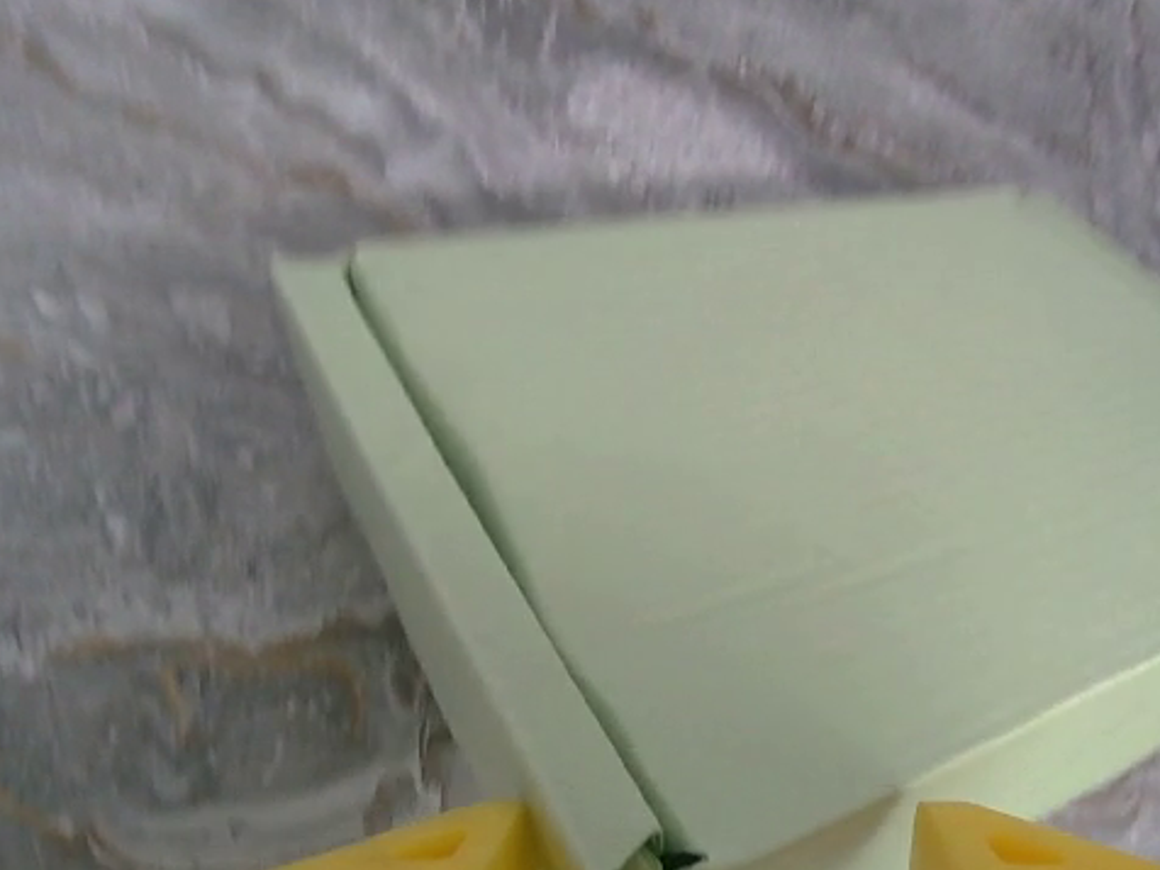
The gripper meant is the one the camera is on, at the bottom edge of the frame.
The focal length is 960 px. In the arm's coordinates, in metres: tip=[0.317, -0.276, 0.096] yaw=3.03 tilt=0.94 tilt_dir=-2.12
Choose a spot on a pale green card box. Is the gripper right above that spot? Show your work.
Pale green card box: at (790, 525)
Spot straight below the gripper: (727, 856)
Gap right in the image ≈ 0.011 m
Gap up in the image ≈ 0.037 m
Image right, in the arm's axes = (cos(yaw), sin(yaw)) = (cos(3.03), sin(3.03)) = (-0.994, 0.111)
Image up, in the arm's axes = (-sin(yaw), cos(yaw)) = (-0.111, -0.994)
Move = gap right * image right + gap up * image up = 0.011 * (-0.994, 0.111) + 0.037 * (-0.111, -0.994) = (-0.015, -0.036) m
New position = tip + move = (0.317, -0.276) + (-0.015, -0.036) = (0.302, -0.312) m
Distance to move = sqrt((-0.015)^2 + (-0.036)^2) = 0.039 m
Lined up (within 0.02 m)? 0.039 >= 0.02, so no
